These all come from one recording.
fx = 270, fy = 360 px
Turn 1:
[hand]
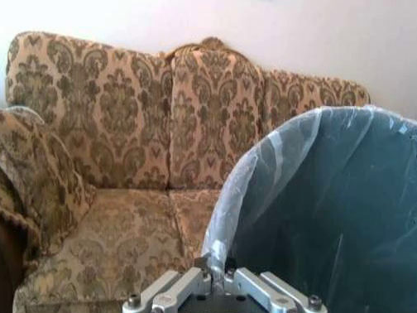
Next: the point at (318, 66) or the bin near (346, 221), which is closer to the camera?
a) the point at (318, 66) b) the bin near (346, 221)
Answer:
b)
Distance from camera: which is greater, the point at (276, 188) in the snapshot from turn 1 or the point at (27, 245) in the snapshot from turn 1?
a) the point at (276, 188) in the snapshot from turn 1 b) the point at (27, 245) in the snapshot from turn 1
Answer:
b)
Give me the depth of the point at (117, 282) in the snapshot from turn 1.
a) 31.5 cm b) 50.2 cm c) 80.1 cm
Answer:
c)
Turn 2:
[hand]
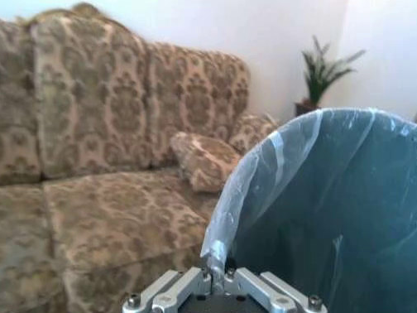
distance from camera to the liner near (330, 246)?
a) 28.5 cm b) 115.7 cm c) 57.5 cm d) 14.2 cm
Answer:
a)
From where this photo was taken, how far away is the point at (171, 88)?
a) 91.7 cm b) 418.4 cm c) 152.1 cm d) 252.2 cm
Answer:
c)
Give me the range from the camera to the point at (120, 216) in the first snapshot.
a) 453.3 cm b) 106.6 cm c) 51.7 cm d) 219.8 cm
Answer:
b)
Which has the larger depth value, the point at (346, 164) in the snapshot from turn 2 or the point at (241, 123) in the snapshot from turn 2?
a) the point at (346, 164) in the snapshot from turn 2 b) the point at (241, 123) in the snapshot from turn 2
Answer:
b)
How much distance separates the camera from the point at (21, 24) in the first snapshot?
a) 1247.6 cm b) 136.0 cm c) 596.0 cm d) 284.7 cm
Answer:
b)
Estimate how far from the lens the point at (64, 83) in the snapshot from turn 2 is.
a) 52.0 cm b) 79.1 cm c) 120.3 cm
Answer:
c)
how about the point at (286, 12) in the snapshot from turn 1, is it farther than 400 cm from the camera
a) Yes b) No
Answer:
b)
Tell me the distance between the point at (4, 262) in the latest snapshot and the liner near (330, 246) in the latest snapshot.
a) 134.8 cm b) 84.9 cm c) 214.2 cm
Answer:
b)
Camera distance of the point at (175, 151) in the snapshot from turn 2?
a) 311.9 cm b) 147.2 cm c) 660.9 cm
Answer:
b)
